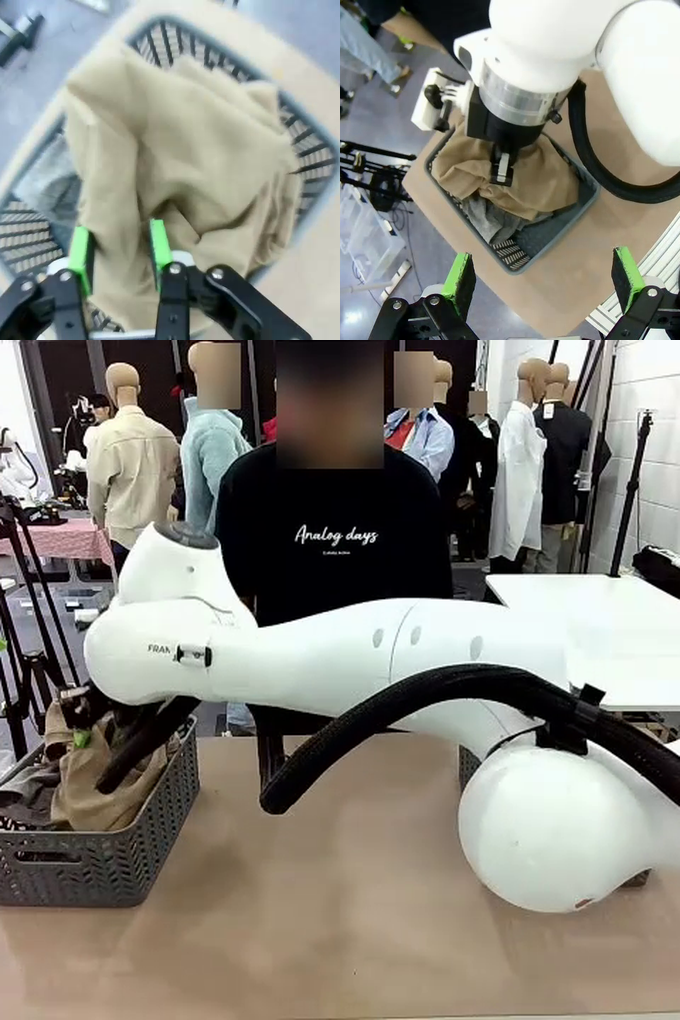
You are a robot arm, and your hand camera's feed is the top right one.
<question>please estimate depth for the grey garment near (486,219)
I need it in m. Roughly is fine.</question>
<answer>0.45 m</answer>
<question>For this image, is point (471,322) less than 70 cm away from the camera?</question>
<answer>nope</answer>
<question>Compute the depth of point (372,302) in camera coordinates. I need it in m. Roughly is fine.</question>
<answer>1.83 m</answer>
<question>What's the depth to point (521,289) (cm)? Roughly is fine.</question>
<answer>54 cm</answer>
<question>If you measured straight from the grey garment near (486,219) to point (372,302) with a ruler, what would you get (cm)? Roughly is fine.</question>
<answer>211 cm</answer>
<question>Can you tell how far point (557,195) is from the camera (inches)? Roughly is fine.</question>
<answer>17 in</answer>
